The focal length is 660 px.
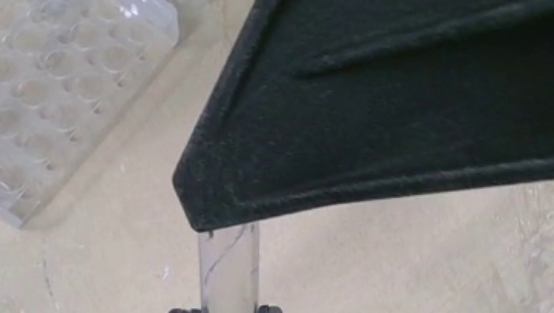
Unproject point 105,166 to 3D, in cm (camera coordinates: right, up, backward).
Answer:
(-8.9, -0.6, -34.1)

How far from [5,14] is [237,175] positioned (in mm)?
287

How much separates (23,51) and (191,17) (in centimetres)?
9.1

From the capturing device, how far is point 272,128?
114 mm

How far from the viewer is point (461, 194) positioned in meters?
0.360

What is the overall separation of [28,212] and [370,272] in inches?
7.00

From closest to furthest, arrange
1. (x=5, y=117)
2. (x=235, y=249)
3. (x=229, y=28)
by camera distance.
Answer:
1. (x=235, y=249)
2. (x=5, y=117)
3. (x=229, y=28)

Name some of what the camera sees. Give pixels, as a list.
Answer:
- clear holed rack (43,91)

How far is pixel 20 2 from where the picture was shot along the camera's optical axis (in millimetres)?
360

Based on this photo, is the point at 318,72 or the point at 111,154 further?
the point at 111,154

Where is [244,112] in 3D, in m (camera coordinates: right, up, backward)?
(-0.006, 0.007, -0.115)

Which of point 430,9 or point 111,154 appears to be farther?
point 111,154

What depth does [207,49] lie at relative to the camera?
1.199 feet

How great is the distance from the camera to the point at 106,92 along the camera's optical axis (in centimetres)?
35.1

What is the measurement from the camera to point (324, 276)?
33.9 centimetres

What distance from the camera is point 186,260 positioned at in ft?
1.090

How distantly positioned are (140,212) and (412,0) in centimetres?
25.9

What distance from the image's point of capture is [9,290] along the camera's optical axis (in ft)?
1.044
